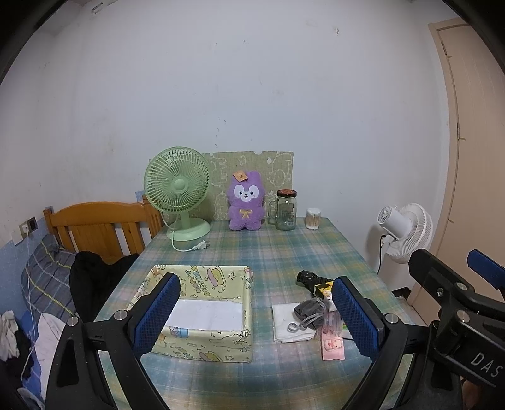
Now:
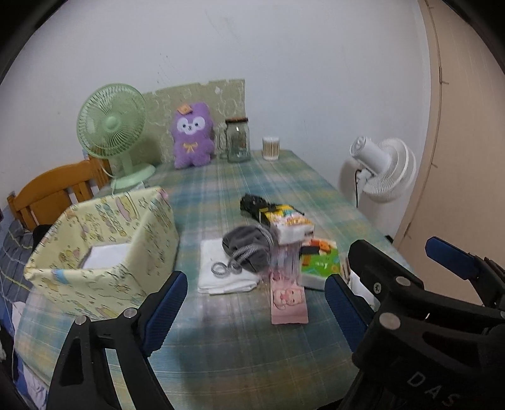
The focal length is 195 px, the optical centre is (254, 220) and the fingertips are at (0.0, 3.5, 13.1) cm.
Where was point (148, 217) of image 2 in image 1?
[249, 293]
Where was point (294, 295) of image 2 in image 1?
[337, 343]
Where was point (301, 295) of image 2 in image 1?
[340, 342]
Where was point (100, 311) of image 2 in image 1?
[202, 355]
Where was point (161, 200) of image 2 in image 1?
[250, 278]
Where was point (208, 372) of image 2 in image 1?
[284, 390]
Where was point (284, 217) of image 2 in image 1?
[333, 292]
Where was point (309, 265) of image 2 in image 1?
[347, 324]
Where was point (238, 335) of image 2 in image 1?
[302, 367]
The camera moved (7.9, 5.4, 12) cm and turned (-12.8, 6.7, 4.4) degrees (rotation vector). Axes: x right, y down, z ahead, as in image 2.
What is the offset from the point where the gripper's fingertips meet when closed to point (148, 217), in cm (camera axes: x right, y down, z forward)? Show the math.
In image 1: (249, 293)
Lens distortion: too large to triangulate
Depth ≈ 18.9 cm
Right of the camera ≈ -11.6 cm
Down from the camera ≈ -0.4 cm
Offset = (right, down, depth) - fingertips = (-11.6, -0.4, 18.9) - (0.0, 3.5, 13.1) = (-11.6, -3.9, 5.8) cm
Between the fingers? no
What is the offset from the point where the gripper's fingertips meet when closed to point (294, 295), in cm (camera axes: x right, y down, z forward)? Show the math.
In image 1: (337, 343)
Lens distortion: too large to triangulate
Depth ≈ 20.6 cm
Right of the camera ≈ 4.6 cm
Down from the camera ≈ 8.5 cm
Offset = (right, down, depth) - fingertips = (4.6, 8.5, 20.6) - (0.0, 3.5, 13.1) = (4.6, 5.0, 7.5) cm
Between the fingers? no
